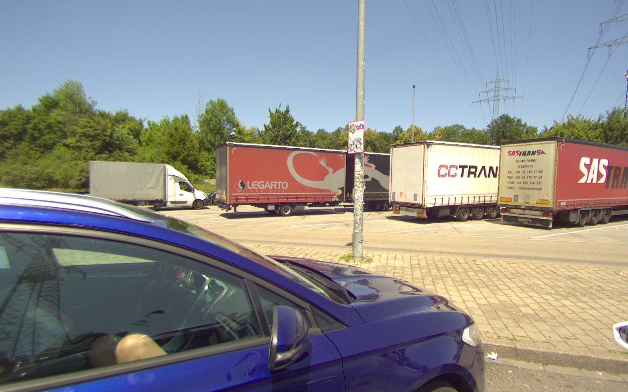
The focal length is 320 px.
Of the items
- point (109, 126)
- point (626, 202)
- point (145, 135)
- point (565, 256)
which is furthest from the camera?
point (145, 135)

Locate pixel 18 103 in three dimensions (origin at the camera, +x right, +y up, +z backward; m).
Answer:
(-36.54, 11.19, -39.55)

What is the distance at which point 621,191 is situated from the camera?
59.5 ft

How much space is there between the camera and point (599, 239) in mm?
11550

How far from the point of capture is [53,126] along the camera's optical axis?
42.1m

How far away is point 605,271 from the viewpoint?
577cm

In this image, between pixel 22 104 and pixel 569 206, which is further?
pixel 22 104

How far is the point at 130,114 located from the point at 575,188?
54178 millimetres

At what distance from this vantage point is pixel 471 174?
58.0 feet

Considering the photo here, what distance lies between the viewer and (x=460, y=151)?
17.1 m

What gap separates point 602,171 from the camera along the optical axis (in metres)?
16.8

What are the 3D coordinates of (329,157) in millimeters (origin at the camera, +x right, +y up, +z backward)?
(845, 2521, -20522)

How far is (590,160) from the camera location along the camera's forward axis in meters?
16.0

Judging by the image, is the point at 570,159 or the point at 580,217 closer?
the point at 570,159

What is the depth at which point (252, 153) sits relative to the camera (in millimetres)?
17931

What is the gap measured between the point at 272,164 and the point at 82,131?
30.4 m

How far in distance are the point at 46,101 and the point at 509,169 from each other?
53926mm

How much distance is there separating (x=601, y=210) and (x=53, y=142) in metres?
55.9

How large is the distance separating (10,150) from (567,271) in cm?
4996

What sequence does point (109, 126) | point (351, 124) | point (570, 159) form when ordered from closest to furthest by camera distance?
1. point (351, 124)
2. point (570, 159)
3. point (109, 126)

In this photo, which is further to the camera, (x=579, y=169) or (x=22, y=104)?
(x=22, y=104)

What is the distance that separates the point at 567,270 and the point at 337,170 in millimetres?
15664

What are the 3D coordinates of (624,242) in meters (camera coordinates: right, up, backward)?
(10.45, -1.44, -10.92)
